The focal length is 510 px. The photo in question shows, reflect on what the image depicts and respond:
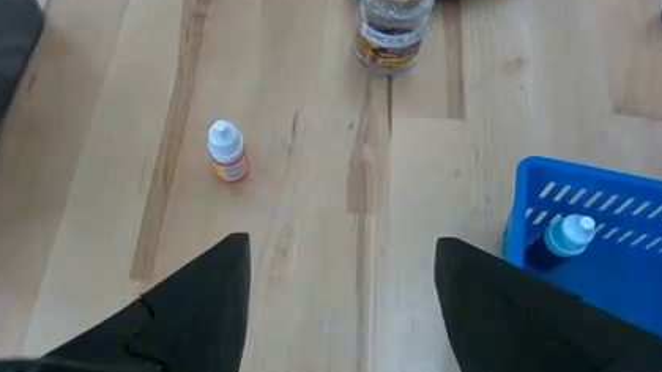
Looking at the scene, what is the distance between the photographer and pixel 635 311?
0.265 meters

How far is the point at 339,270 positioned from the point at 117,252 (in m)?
0.117

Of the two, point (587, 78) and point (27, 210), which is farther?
point (587, 78)

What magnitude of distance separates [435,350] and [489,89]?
0.157 metres

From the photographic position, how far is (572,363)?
0.065 m

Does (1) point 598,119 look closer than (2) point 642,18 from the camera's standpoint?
Yes

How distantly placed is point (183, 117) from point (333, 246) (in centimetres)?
11.6

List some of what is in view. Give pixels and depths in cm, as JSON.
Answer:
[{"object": "brown label", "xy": [391, 14], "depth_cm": 26.9}, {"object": "small bottle", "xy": [227, 152], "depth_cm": 25.0}, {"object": "blue slotted plastic basket", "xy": [648, 234], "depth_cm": 25.6}]

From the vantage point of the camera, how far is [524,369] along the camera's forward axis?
0.075 metres

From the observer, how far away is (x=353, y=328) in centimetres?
25.5

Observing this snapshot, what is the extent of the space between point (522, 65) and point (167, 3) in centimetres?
23.1

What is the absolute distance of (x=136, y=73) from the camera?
305mm

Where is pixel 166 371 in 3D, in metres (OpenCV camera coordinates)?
(-0.019, 0.021, 0.059)

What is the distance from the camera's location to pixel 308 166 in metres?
0.287

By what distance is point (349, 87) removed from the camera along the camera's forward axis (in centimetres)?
30.9

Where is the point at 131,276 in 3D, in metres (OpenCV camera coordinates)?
(-0.103, 0.047, 0.258)

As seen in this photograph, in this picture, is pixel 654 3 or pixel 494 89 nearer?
pixel 494 89

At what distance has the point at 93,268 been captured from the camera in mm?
258
